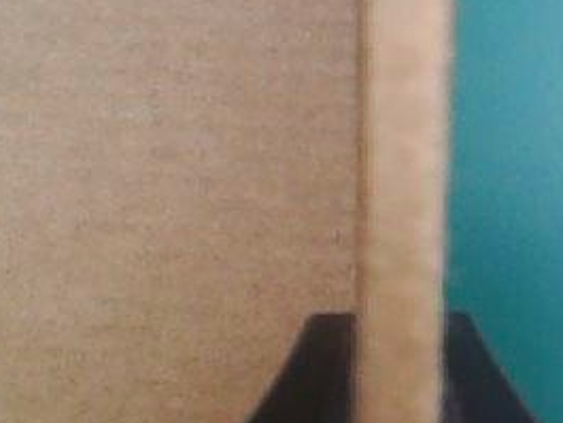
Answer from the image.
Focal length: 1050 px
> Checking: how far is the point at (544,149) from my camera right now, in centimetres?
32.6 cm
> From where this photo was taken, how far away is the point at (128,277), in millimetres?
162 mm
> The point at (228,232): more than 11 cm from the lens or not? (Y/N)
Y
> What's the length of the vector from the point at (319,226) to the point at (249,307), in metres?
0.016 m
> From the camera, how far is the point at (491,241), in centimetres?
32.5 cm
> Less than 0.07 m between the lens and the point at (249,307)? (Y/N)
N
